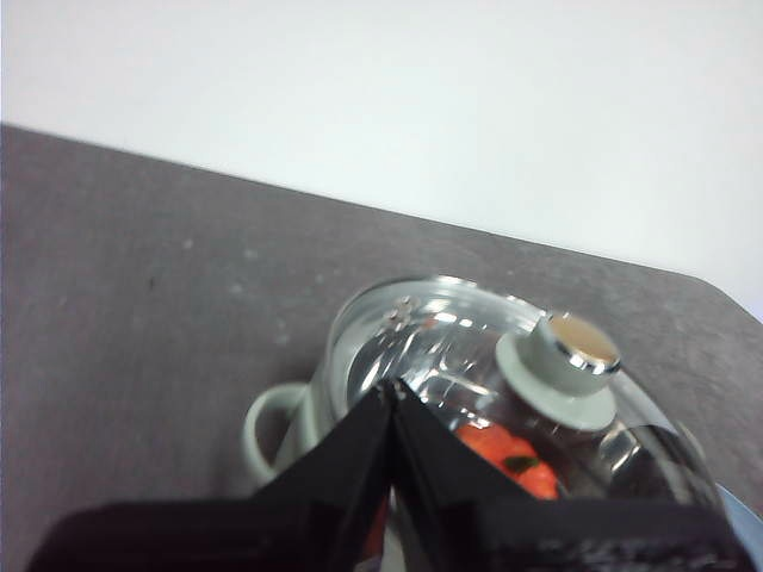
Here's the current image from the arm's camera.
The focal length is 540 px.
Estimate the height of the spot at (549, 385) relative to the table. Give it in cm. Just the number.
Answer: 17.4
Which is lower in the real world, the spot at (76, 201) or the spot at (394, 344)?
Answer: spot at (76, 201)
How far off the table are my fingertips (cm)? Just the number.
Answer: 23.5
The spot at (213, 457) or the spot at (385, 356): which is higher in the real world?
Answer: spot at (385, 356)
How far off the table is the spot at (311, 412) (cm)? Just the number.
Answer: 12.2
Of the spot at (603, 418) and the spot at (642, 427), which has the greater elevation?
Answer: spot at (603, 418)
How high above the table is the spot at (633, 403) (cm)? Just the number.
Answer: 13.3
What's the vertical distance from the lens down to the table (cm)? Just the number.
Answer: 32.2
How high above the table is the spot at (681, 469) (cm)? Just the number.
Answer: 12.7
